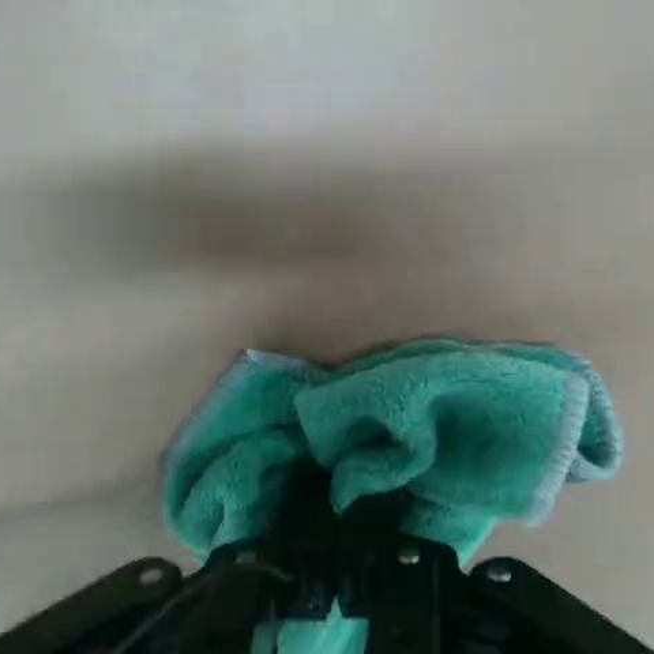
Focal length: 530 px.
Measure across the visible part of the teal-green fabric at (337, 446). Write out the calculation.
Physical size ≈ 13.7 cm
Endpoints: (174, 442), (620, 454)
Apparent size = √((620 - 174)² + (454 - 442)²) = 446 px
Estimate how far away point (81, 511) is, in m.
0.161
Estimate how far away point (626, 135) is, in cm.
14.7
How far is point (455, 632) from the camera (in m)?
0.090
